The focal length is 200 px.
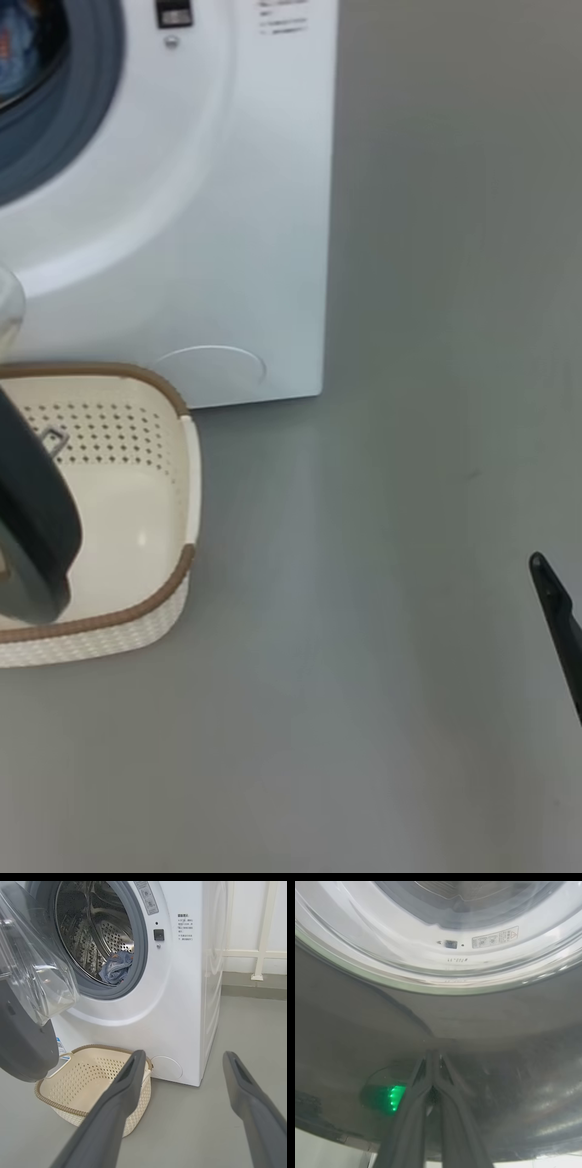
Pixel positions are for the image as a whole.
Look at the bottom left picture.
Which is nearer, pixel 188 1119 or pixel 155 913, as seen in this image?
pixel 155 913

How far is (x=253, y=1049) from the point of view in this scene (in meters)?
0.69

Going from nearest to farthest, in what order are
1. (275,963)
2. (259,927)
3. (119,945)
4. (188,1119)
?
(188,1119)
(119,945)
(259,927)
(275,963)

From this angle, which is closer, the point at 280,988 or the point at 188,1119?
the point at 188,1119

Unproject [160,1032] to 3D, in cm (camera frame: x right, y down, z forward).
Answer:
(4.6, 2.0, 51.0)

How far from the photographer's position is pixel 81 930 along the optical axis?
2.328ft

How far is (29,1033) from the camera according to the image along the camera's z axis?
291 mm

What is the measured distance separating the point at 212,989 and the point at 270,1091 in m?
0.35

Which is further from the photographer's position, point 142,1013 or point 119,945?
point 119,945

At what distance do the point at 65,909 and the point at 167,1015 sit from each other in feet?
1.41

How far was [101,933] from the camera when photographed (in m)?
0.74

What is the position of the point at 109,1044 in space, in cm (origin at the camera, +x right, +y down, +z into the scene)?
(-10.1, 6.2, 62.8)

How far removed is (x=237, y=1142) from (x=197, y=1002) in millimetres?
351

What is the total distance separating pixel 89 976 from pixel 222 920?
418mm

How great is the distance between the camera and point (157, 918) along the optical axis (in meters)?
0.38

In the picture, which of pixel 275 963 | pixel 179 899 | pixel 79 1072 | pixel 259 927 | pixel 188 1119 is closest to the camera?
pixel 179 899

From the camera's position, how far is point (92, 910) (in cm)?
71.3

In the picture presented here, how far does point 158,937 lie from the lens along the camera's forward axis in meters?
0.39

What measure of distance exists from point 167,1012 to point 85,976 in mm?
288

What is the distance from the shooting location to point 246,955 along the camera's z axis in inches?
37.22

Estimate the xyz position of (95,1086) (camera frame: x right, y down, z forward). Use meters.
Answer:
(-0.155, 0.203, 0.677)

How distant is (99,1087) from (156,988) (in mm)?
397

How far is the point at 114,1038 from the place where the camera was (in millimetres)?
602
